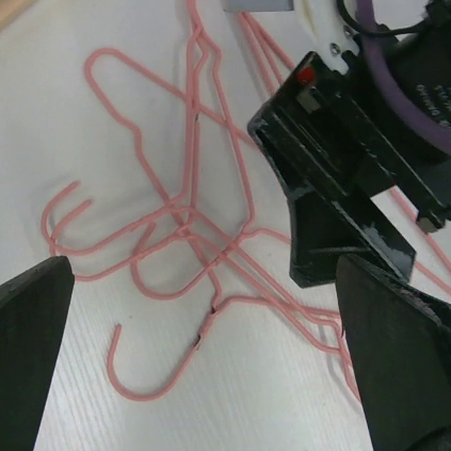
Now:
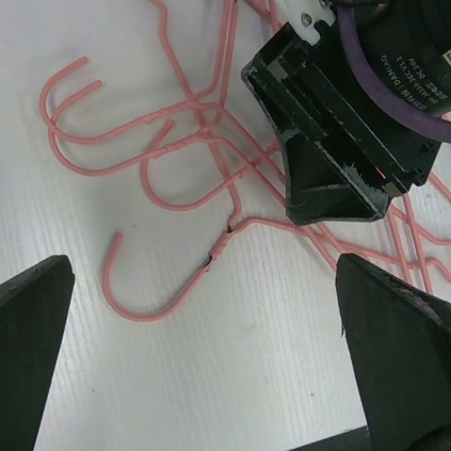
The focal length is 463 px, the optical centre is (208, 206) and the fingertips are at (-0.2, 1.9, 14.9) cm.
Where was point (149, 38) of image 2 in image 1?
[128, 157]
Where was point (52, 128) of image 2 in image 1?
[53, 245]
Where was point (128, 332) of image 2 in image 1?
[134, 411]
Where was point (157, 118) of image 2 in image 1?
[139, 225]
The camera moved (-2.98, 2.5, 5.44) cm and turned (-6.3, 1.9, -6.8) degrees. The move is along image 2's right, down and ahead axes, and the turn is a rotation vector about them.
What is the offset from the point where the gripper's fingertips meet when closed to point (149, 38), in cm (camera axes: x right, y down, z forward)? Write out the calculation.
Same point in image 1: (128, 157)
Lens distortion: small
Corrected for the turn = (128, 157) rotated by (6.3, -1.9, 6.8) degrees = (120, 94)
Disparity in y = 94 - 38 = 56 px
Pixels from centre = 94 - 206 = -112 px
Depth = (focal length * move down - pixels from centre * move ahead) / disparity = (463 * 2.5 - (-112) * 5.44) / 56 = (1157.5 - (-609.28)) / 56 = 1766.78 / 56 = 31.5 cm
Right of the camera = (x - centre x) * depth / focal length = (149 - 208) * 31.5 / 463 = -4.0 cm
Down from the camera = (y - centre y) * depth / focal length = (38 - 206) * 31.5 / 463 = -11.4 cm
From the fingertips = (right, down, depth) - fingertips = (-4.0, -11.4, 31.5) - (-0.2, 1.9, 14.9) = (-3.8, -13.3, 16.6) cm
Between the fingers? no
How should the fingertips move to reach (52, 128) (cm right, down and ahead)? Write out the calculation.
Same point in image 1: (53, 245)
Lens distortion: small
Corrected for the turn = (53, 245) rotated by (6.3, -1.9, 6.8) degrees = (35, 175)
Disparity in y = 175 - 128 = 47 px
Pixels from centre = 175 - 206 = -31 px
Depth = (focal length * move down - pixels from centre * move ahead) / disparity = (463 * 2.5 - (-31) * 5.44) / 47 = (1157.5 - (-168.64)) / 47 = 1326.14 / 47 = 28.2 cm
Right of the camera = (x - centre x) * depth / focal length = (52 - 208) * 28.2 / 463 = -9.5 cm
Down from the camera = (y - centre y) * depth / focal length = (128 - 206) * 28.2 / 463 = -4.8 cm
From the fingertips = (right, down, depth) - fingertips = (-9.5, -4.8, 28.2) - (-0.2, 1.9, 14.9) = (-9.3, -6.7, 13.3) cm
Between the fingers? no
